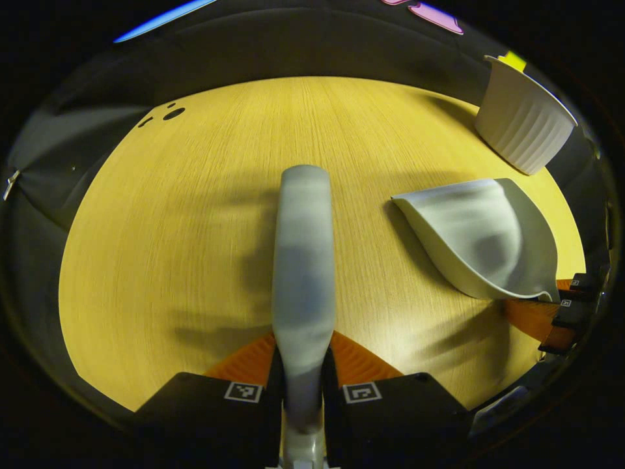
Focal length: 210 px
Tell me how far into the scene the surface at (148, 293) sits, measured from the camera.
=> I'd estimate 16.3 centimeters.
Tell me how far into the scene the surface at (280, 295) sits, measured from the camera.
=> I'd estimate 10.8 centimeters.
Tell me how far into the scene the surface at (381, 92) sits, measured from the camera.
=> I'd estimate 32.3 centimeters.
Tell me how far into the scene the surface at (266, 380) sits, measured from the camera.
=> I'd estimate 7.5 centimeters.
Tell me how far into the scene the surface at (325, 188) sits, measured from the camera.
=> I'd estimate 14.2 centimeters.
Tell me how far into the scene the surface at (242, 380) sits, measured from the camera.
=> I'd estimate 7.3 centimeters.
